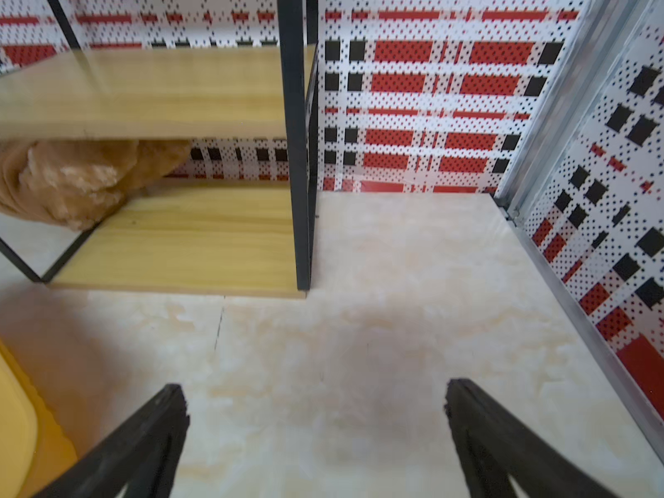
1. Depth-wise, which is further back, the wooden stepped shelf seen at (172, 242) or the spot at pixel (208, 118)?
the wooden stepped shelf seen at (172, 242)
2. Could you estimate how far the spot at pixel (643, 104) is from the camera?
29.2 cm
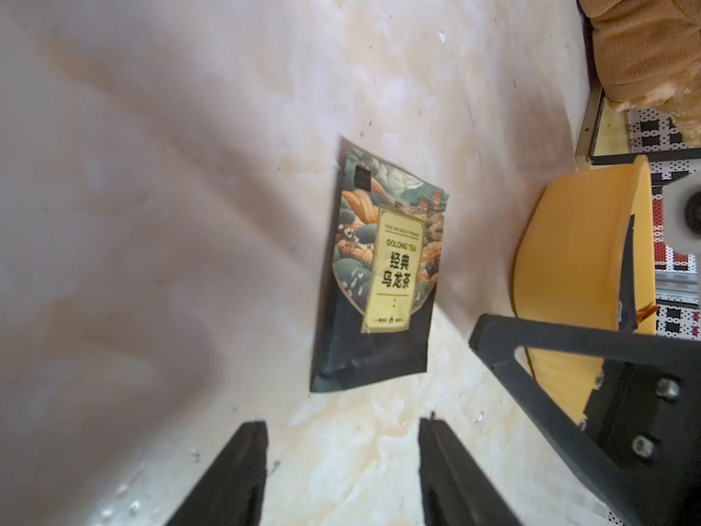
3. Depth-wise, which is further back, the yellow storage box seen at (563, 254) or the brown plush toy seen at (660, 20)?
the brown plush toy
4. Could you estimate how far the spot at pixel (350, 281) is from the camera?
14.7 cm
